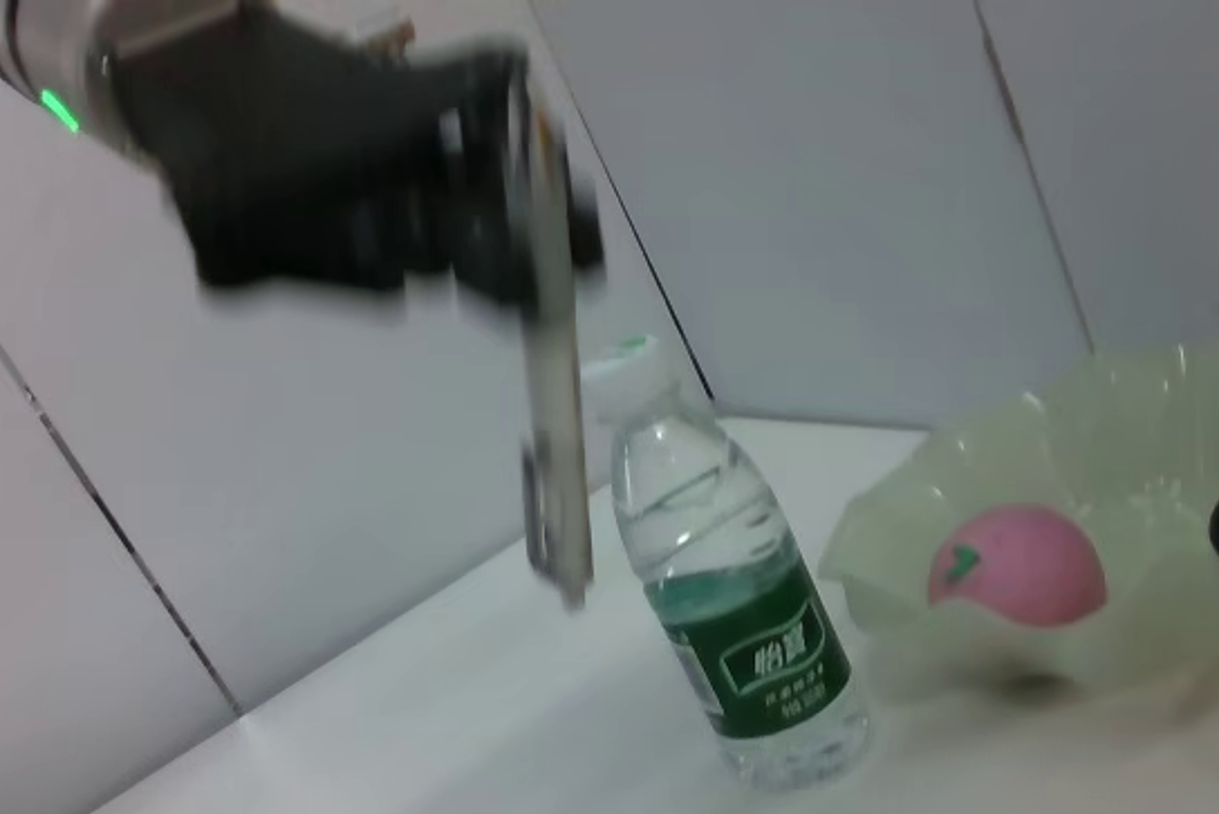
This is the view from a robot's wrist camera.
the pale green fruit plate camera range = 59.8cm
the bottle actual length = 18.2cm
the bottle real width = 5.9cm
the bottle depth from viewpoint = 48.7cm
